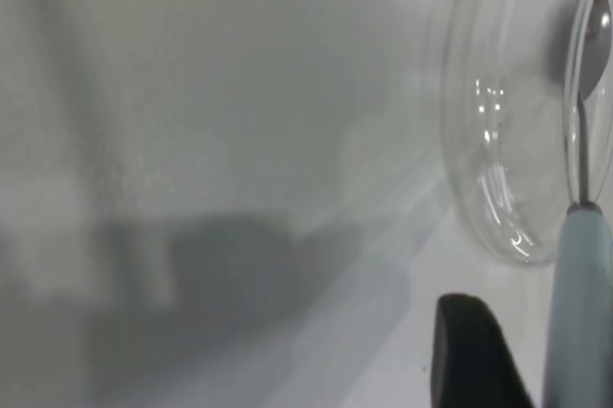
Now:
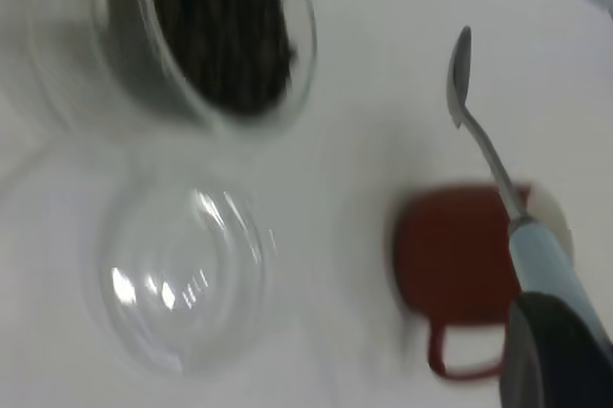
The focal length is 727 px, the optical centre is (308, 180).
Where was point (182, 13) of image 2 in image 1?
out of view
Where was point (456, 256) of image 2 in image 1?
out of view
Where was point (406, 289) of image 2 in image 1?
out of view
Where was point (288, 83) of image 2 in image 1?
out of view
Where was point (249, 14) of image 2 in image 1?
out of view
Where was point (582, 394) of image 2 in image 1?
on the gripper
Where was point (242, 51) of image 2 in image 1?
out of view
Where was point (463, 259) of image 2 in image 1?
out of view
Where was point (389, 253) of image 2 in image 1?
out of view
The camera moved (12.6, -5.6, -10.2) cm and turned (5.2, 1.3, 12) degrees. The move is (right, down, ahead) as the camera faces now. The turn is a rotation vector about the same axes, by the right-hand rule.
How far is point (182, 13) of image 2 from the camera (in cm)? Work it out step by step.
Same point in image 1: out of view, so can't triangulate
Depth by eye ≈ 24.2 cm
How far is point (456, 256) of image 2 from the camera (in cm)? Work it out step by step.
Same point in image 1: out of view, so can't triangulate
Depth by eye ≈ 42.1 cm
